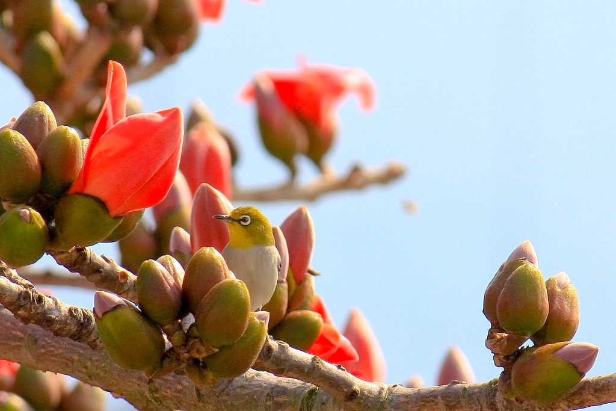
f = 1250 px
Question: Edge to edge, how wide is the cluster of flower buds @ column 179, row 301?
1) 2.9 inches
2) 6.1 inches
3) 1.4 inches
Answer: 1

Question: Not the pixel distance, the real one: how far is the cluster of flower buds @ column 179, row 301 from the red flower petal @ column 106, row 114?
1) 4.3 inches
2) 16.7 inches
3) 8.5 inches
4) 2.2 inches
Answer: 1

